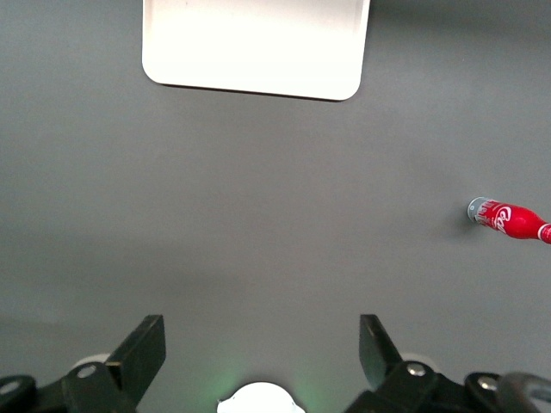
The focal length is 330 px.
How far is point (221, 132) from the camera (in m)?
0.59
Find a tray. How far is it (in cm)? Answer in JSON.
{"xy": [256, 47], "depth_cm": 56.3}
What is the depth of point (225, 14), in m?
0.55
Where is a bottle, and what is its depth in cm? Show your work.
Location: (510, 219)
Endpoints: (506, 235), (514, 205)
Size in the image = √((514 - 506)² + (235 - 205)²) = 31 px
True size ≈ 5.0 cm
Distance = focal length × true size / size in the image = 330 × 5.0 / 31 = 53.2 cm
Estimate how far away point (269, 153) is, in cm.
59.7
